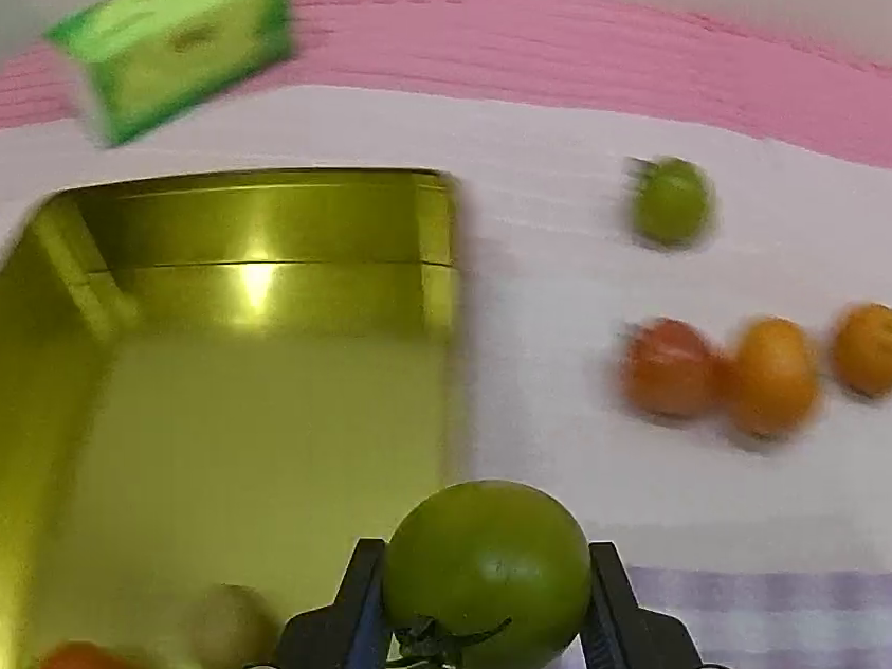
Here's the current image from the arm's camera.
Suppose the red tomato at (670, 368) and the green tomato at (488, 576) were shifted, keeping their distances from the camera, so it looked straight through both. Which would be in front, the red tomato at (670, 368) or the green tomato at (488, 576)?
The green tomato
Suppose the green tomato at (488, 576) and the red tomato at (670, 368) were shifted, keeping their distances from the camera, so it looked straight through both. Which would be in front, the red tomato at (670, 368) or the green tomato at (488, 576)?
The green tomato
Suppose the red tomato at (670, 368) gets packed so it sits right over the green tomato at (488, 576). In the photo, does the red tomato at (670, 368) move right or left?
Left
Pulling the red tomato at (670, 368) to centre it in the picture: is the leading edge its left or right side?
Left
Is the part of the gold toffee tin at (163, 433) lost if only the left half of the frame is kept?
No
